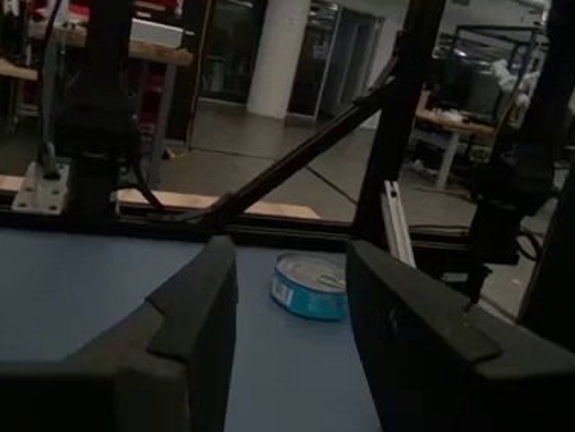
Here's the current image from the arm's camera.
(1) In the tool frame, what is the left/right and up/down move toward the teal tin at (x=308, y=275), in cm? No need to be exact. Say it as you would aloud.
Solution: right by four centimetres, down by twenty-one centimetres
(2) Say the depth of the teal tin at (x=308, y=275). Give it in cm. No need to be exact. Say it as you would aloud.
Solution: fifty centimetres
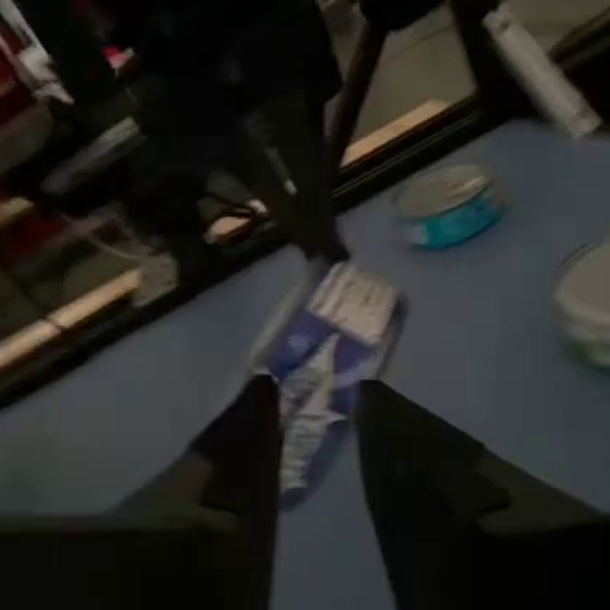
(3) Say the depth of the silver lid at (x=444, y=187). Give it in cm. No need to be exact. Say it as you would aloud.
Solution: forty-five centimetres
